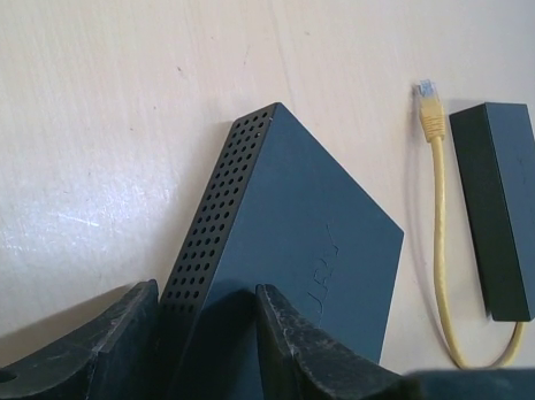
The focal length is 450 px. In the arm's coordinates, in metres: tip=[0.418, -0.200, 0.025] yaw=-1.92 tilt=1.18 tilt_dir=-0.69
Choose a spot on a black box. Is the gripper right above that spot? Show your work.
Black box: at (514, 239)
Spot straight below the gripper: (205, 292)
Gap right in the image ≈ 0.262 m
Gap up in the image ≈ 0.045 m
Image right, in the arm's axes = (cos(yaw), sin(yaw)) = (cos(-1.92), sin(-1.92)) = (-0.342, -0.940)
Image up, in the arm's axes = (-sin(yaw), cos(yaw)) = (0.940, -0.342)
Move = gap right × image right + gap up × image up = 0.262 × (-0.342, -0.940) + 0.045 × (0.940, -0.342) = (-0.047, -0.262) m
Goal = tip + move = (0.418, -0.200) + (-0.047, -0.262) = (0.371, -0.462) m
Length of the move = √((-0.047)² + (-0.262)²) = 0.266 m
Lined up (within 0.02 m)? 0.266 ≥ 0.02, so no
